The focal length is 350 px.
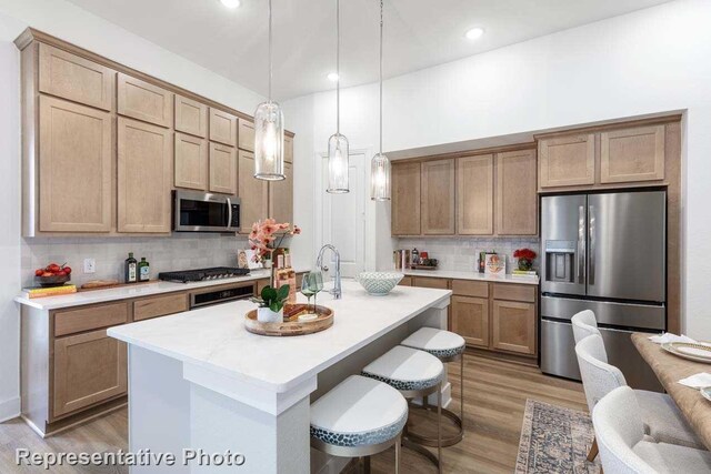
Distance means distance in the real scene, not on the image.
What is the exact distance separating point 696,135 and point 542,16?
1550 mm

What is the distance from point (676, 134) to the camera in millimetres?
2891

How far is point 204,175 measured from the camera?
356 centimetres

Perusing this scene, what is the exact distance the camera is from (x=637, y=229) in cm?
289

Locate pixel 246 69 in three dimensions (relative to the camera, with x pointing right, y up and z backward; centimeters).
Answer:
(-123, 189, -390)

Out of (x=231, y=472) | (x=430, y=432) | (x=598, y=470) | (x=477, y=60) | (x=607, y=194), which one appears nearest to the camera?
(x=231, y=472)

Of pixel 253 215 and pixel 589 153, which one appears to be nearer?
pixel 589 153

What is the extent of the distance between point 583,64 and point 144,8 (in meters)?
3.79

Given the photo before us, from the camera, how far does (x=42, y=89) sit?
2.42m

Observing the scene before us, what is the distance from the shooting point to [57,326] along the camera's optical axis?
228cm

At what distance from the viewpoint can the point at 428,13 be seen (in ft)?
9.52

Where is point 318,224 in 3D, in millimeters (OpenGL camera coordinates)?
(-489, 160, -4543)

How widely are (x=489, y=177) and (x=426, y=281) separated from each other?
1423 mm

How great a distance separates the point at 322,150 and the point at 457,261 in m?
2.27

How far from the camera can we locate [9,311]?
2.51m

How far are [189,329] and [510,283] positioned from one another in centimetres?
311

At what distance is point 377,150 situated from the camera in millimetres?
4180

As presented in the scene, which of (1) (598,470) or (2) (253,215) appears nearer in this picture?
(1) (598,470)

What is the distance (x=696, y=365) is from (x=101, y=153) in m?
3.90

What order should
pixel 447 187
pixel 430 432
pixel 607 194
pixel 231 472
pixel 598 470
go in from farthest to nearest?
pixel 447 187
pixel 607 194
pixel 430 432
pixel 598 470
pixel 231 472

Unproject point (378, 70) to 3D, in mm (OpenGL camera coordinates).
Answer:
(258, 1891, -3928)

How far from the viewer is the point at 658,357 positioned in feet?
5.29
